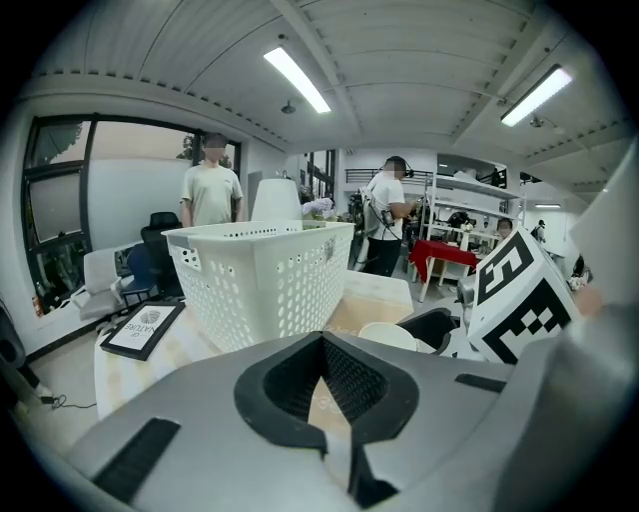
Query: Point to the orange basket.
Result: orange basket not found
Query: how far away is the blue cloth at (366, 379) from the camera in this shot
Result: not found
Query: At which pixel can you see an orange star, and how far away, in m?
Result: not visible
